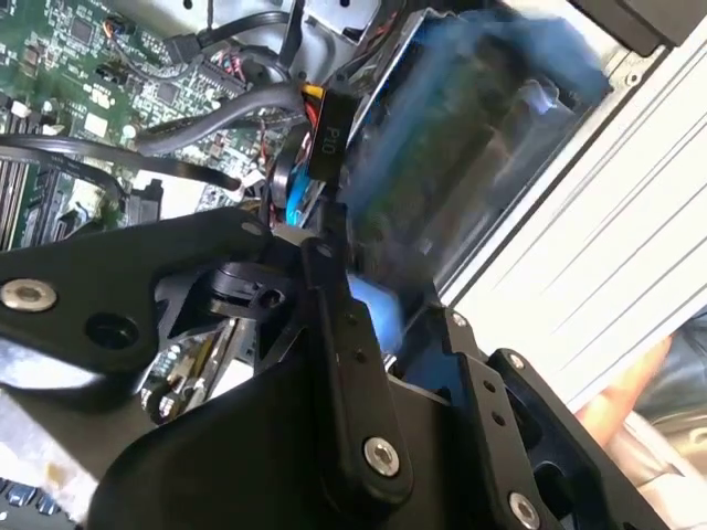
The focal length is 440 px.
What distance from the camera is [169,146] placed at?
129 millimetres

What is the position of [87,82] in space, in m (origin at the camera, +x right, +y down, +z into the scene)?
(-0.175, -0.121, 0.287)

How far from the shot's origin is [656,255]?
0.364 m

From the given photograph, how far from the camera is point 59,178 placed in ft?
1.042

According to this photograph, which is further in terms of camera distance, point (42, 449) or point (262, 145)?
point (262, 145)

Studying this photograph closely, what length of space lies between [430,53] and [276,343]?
113 millimetres

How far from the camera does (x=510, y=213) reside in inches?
6.79

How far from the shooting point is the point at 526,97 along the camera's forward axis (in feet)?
0.498

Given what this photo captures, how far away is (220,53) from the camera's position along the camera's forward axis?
274mm

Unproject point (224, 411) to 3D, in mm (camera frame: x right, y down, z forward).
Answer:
(-20, 23, 67)

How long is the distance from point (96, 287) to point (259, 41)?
0.828ft

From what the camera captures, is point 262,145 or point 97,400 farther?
point 262,145

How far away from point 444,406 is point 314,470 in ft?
0.118

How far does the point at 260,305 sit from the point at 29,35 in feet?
0.965

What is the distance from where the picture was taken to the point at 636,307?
391 millimetres

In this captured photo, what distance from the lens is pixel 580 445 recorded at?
91 millimetres

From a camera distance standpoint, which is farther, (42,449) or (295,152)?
(295,152)

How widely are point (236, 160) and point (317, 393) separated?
266mm

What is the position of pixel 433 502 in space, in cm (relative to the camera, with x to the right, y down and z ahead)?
(1.3, 3.8, 6.9)

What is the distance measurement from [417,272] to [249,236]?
0.061 m

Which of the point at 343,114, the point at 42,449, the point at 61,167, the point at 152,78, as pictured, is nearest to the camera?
the point at 42,449

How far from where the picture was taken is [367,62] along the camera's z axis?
0.199m

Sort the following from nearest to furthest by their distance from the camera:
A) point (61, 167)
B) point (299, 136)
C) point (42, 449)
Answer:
point (42, 449)
point (61, 167)
point (299, 136)
